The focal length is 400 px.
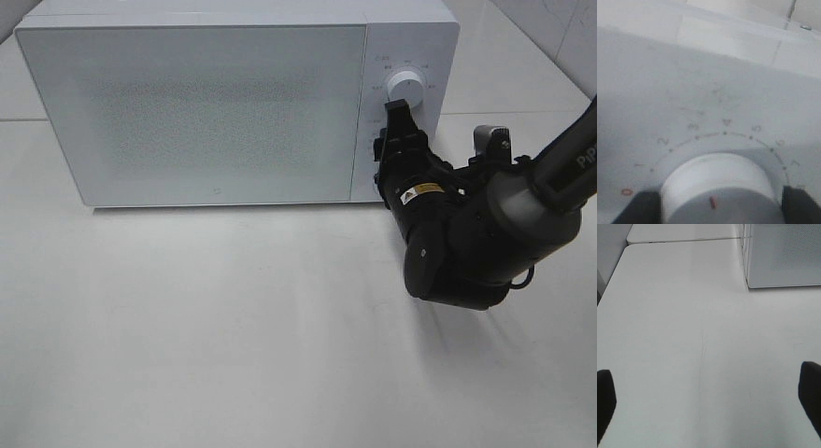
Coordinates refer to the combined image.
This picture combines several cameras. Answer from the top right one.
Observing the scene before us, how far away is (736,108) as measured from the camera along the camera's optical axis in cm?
11.6

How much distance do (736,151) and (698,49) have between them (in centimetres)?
3.3

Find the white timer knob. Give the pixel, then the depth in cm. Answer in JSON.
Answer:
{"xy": [719, 223], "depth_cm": 10.6}

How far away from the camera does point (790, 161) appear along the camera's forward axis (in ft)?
0.411

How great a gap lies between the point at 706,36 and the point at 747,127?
0.034m

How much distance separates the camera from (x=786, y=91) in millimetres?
117

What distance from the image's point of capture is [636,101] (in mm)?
110

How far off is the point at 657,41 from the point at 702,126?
0.028 meters

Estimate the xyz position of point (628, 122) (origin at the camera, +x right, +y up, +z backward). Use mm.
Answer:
(-22, -3, -112)

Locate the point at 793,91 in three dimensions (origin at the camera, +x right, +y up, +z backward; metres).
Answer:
(0.025, 0.006, -0.117)

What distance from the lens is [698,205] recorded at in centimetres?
10.4

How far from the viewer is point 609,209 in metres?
0.121

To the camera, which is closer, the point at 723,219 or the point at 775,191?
the point at 723,219

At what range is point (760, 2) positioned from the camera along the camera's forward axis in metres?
0.461

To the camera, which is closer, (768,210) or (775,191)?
(768,210)

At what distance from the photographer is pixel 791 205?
0.349 ft

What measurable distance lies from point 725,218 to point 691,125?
0.028 m
